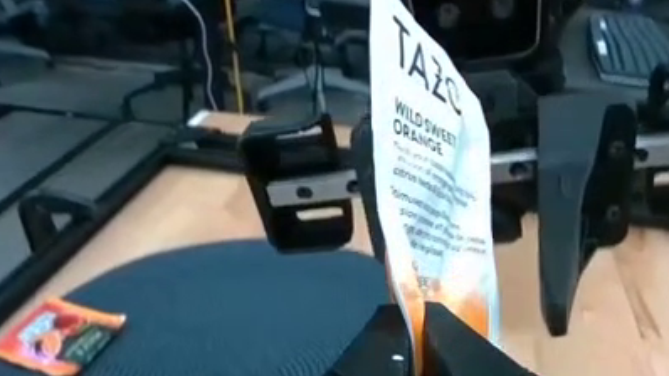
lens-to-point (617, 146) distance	176 millimetres
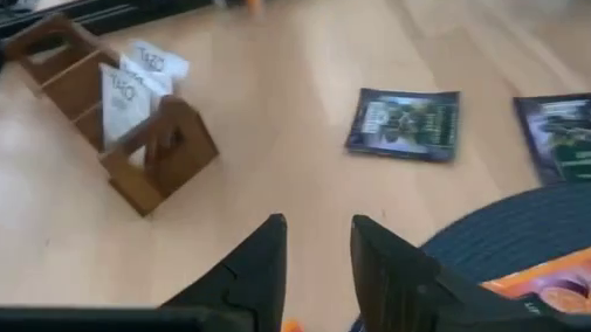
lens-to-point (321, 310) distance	219 millimetres
